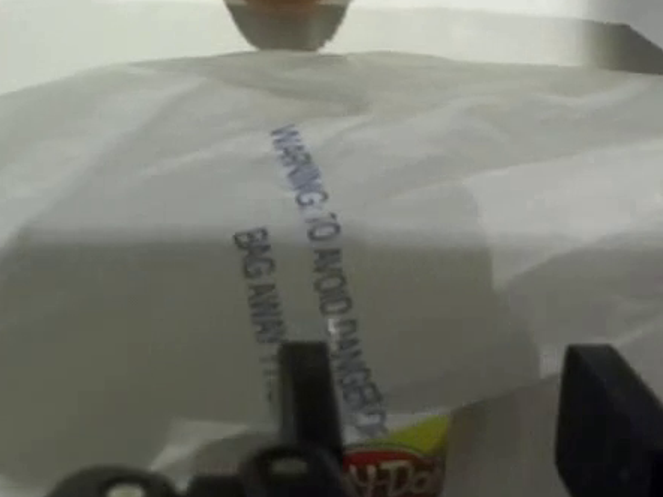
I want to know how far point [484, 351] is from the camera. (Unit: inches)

Estimated at 7 inches.

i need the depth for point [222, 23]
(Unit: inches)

It's about 11 inches away.

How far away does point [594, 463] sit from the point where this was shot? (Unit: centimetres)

Roughly 16 centimetres.

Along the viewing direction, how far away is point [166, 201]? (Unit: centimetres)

About 19 centimetres from the camera.

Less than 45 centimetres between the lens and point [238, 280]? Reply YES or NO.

YES

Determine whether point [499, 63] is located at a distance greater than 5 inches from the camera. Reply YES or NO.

YES

